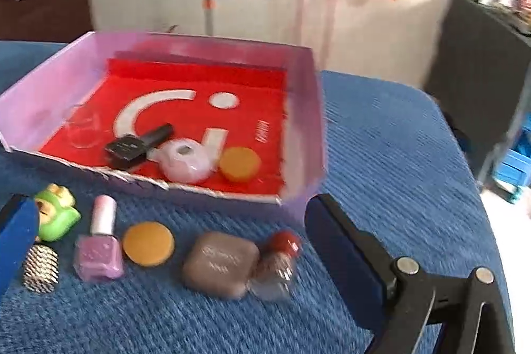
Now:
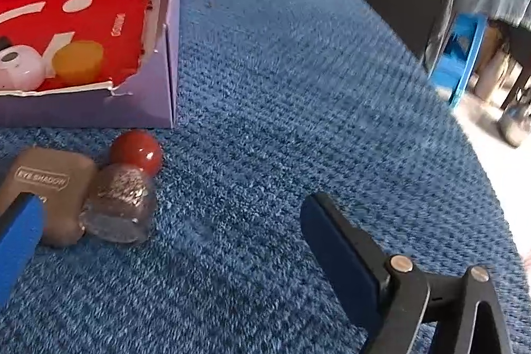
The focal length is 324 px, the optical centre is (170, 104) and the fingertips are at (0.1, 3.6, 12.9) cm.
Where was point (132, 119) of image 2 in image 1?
[279, 218]
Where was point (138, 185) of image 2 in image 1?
[288, 267]
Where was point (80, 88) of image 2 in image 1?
[256, 198]
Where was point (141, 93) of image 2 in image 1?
[295, 204]
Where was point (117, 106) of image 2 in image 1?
[275, 210]
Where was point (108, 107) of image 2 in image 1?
[267, 210]
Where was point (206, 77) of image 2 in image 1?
[327, 189]
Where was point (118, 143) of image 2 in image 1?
[277, 238]
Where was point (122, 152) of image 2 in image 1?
[280, 244]
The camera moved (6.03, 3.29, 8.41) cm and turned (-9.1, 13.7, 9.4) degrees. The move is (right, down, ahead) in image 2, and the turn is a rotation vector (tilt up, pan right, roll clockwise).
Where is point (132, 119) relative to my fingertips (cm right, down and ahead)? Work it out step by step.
In image 1: (279, 218)
Lens distortion: too large to triangulate
Depth ≈ 18.2 cm
Right of the camera = (x - centre x) · depth / focal length = (132 - 170) · 18.2 / 324 = -2.1 cm
Down from the camera = (y - centre y) · depth / focal length = (119 - 104) · 18.2 / 324 = 0.8 cm
From the fingertips = (right, down, depth) - fingertips = (-2.1, 0.8, 18.2) - (0.1, 3.6, 12.9) = (-2.2, -2.8, 5.3) cm
Would closing now pinch that exact spot? no
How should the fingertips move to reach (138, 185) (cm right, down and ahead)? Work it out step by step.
In image 1: (288, 267)
Lens distortion: too large to triangulate
Depth ≈ 13.3 cm
Right of the camera = (x - centre x) · depth / focal length = (138 - 170) · 13.3 / 324 = -1.3 cm
Down from the camera = (y - centre y) · depth / focal length = (185 - 104) · 13.3 / 324 = 3.3 cm
From the fingertips = (right, down, depth) - fingertips = (-1.3, 3.3, 13.3) - (0.1, 3.6, 12.9) = (-1.4, -0.3, 0.4) cm
Would closing now pinch that exact spot? yes
